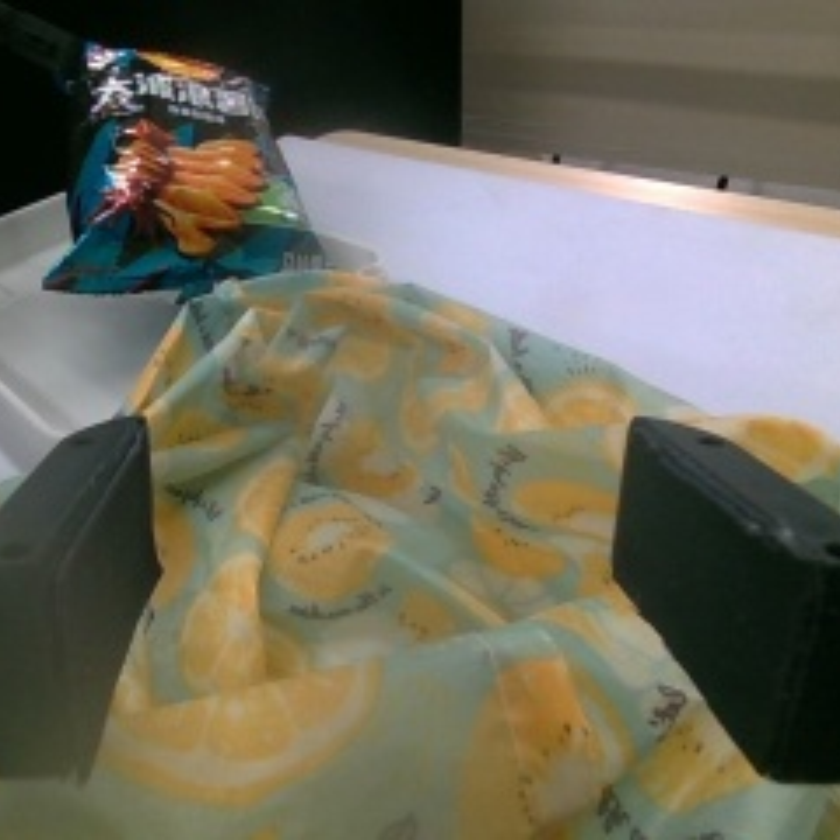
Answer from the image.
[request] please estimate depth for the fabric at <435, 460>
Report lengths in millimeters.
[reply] 235 millimeters
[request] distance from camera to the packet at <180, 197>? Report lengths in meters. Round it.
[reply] 0.41 meters
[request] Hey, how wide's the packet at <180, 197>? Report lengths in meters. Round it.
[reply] 0.12 meters
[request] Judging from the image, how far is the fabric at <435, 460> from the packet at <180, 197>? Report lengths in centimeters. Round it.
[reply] 24 centimeters
